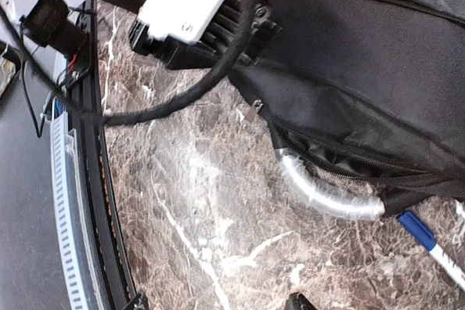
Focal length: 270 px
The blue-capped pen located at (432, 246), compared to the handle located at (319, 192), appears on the right side in the image.
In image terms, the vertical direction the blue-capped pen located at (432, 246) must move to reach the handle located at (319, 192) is up.
